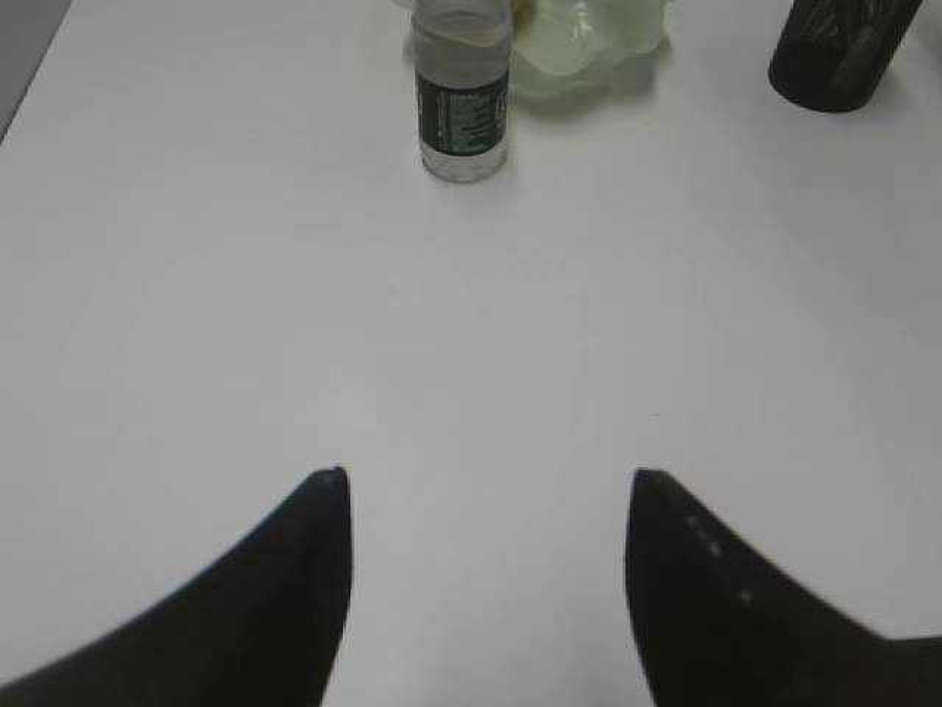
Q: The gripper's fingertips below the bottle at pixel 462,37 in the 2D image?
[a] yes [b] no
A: [a]
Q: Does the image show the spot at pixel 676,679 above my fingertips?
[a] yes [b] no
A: [b]
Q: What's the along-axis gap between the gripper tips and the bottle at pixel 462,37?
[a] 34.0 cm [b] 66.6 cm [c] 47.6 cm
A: [a]
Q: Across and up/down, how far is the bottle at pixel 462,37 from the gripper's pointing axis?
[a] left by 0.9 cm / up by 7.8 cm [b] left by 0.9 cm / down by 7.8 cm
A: [a]
